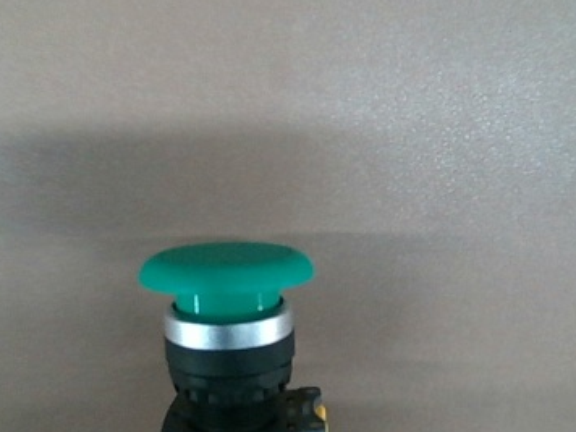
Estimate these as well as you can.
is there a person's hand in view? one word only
no

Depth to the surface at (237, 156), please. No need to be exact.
It's 17cm away.

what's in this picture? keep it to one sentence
a green mushroom-style push button with a silver ring and black body, against a plain brownish-grey surface.

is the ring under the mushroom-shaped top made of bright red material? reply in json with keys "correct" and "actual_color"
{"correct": false, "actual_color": "silver"}

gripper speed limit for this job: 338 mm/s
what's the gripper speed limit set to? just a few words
338 mm/s

